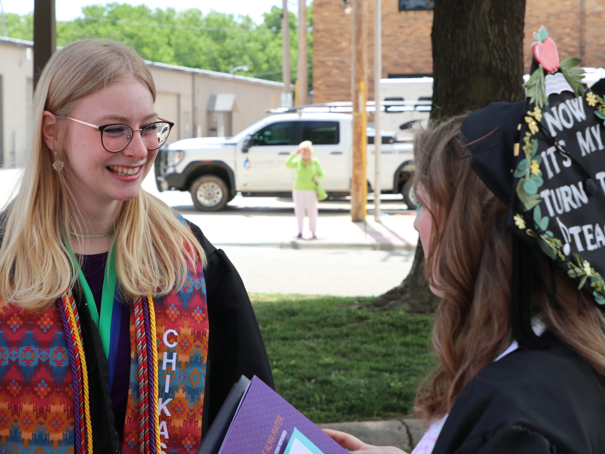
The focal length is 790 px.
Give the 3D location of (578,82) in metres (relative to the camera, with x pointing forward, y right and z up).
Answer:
(1.46, 0.50, 0.26)

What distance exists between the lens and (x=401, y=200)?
67.7 ft

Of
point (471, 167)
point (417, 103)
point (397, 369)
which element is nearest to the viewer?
point (471, 167)

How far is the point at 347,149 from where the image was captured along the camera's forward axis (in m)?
18.0

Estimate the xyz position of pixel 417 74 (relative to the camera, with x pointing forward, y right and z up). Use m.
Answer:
(27.56, 3.97, 5.28)

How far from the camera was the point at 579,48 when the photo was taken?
26.9 m

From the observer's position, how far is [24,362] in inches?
71.8

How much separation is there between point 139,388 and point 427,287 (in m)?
5.47

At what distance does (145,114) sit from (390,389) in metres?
3.39

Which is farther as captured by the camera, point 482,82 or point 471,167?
point 482,82

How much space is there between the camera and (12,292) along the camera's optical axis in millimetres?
1831

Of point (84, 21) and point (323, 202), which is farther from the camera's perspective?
point (84, 21)

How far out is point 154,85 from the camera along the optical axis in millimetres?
2182

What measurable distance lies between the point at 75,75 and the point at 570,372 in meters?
1.36

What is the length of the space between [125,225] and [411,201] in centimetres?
1528

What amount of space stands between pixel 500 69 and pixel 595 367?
5609 mm

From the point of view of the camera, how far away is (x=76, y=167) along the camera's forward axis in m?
2.02

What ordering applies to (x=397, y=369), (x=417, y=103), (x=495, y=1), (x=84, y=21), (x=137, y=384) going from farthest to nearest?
(x=84, y=21), (x=417, y=103), (x=495, y=1), (x=397, y=369), (x=137, y=384)

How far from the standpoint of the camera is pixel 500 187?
1.33 m

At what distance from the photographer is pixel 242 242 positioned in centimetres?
1345

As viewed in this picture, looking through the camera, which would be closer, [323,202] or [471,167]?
[471,167]

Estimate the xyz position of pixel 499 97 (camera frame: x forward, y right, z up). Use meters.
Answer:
(6.66, 1.64, 1.08)

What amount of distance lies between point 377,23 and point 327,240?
183 inches
